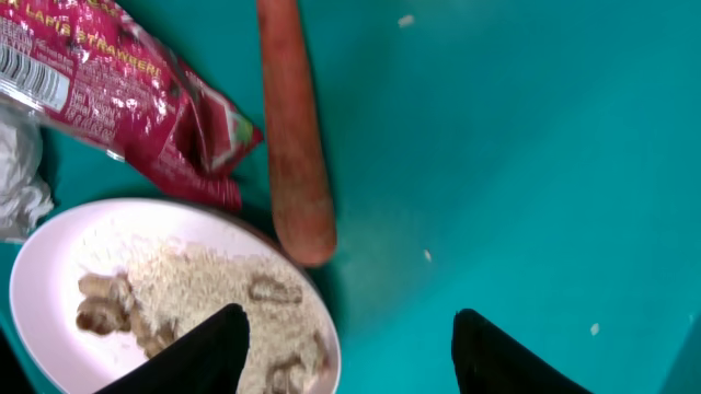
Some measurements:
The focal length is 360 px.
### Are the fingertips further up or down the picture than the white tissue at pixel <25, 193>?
down

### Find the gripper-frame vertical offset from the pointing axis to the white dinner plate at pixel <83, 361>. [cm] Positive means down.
+12.0

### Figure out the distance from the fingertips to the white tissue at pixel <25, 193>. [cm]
17.6

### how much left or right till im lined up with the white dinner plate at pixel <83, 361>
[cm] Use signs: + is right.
-17.0

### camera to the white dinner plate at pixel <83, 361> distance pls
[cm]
22.4

